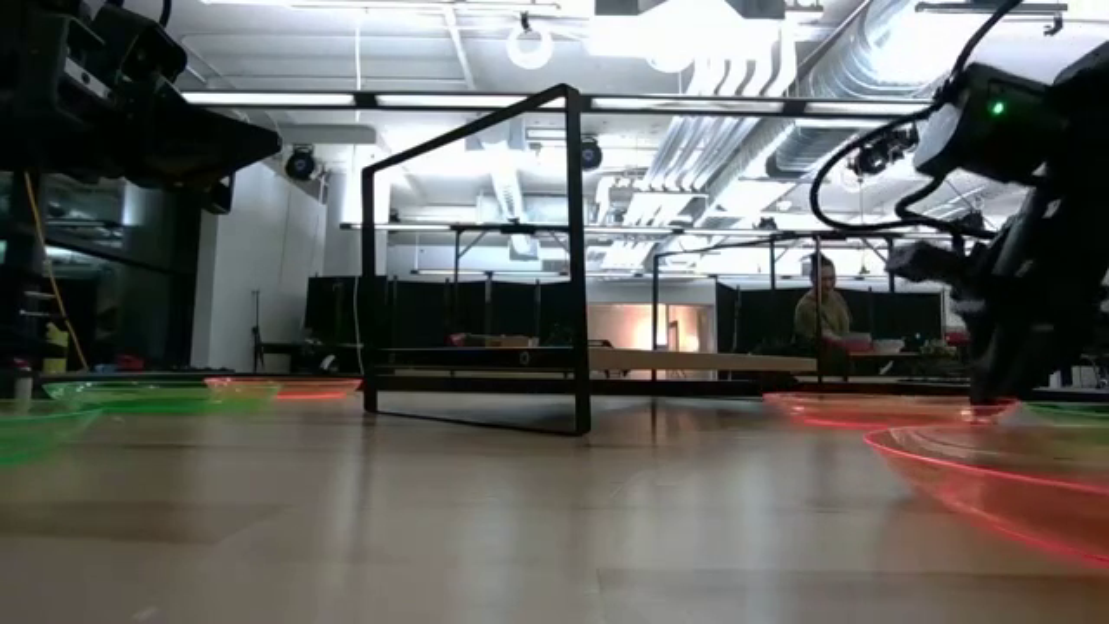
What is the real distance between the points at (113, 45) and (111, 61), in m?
0.011
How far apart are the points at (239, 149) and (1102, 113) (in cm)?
59.3
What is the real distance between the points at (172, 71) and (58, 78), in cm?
13.6
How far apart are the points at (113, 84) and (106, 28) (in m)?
0.043
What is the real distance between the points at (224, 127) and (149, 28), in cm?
8.8
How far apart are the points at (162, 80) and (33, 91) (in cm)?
8.0
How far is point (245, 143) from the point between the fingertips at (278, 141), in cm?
2.1
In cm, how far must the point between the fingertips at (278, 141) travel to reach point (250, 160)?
2.5
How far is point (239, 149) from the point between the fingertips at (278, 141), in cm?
2.5
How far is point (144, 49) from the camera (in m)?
0.387
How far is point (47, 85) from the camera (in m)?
0.295
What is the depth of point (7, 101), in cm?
35.9
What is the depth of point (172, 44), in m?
0.409
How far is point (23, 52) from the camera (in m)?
0.297
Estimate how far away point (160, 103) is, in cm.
36.3
